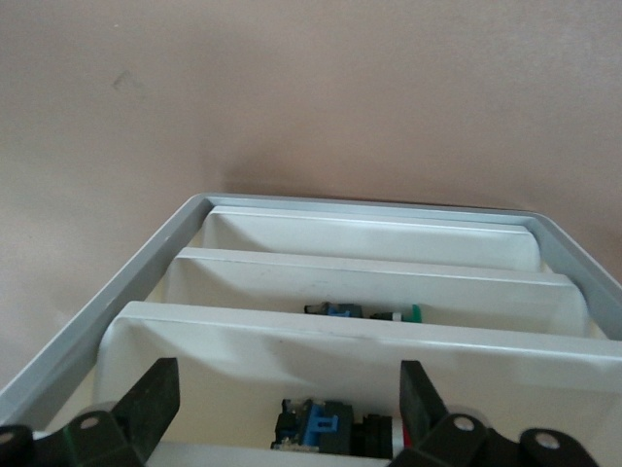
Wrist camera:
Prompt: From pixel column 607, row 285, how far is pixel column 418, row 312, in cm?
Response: Approx. 10.8 centimetres

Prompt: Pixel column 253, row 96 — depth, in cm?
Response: Approx. 28.5 centimetres

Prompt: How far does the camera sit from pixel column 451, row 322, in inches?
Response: Approx. 9.8 inches

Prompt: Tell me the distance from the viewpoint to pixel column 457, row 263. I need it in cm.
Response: Approx. 30.0 centimetres

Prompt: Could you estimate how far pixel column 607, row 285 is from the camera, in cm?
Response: Approx. 21.5 centimetres

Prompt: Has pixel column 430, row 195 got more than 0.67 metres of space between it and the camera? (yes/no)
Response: No

